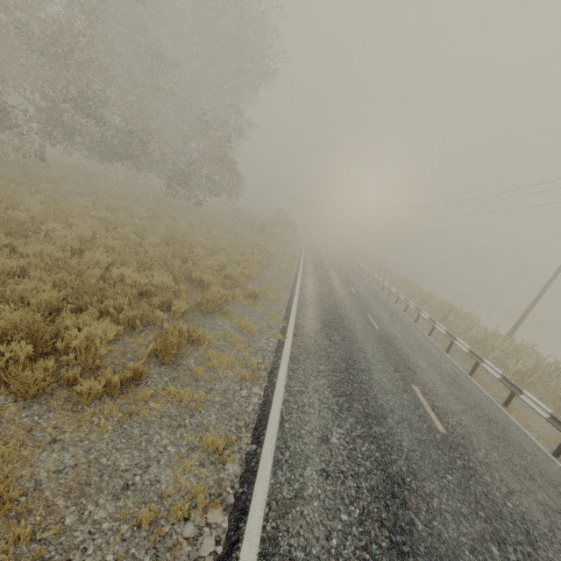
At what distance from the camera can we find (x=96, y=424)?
11.6 feet

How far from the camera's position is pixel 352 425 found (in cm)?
509

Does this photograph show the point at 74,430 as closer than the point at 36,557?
No

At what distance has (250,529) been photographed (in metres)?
2.95

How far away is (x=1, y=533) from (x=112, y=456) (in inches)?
39.1

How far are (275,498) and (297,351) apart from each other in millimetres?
3973

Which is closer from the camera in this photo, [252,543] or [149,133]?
[252,543]

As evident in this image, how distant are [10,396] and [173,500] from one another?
2.43m

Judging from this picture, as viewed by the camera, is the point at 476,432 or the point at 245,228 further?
the point at 245,228

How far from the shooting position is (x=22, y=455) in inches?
115

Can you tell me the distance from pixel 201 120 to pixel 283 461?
80.3 feet

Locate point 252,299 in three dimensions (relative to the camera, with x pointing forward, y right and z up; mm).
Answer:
(9531, -938, -640)

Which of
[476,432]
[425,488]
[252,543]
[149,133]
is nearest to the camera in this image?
[252,543]

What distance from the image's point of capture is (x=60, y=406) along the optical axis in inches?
141

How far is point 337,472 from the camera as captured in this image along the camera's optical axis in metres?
3.98

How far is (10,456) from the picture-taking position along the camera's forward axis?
2809 mm

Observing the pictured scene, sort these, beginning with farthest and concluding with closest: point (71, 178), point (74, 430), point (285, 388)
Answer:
1. point (71, 178)
2. point (285, 388)
3. point (74, 430)

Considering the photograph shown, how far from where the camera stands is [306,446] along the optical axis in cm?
425

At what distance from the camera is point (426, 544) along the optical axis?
3.41 meters

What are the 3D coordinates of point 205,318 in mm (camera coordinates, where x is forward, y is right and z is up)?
(7352, -1964, -999)

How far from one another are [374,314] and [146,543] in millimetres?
12927

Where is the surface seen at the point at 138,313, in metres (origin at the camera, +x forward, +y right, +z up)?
(5.83, -2.94, -0.68)

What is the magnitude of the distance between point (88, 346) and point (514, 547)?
6.73 m
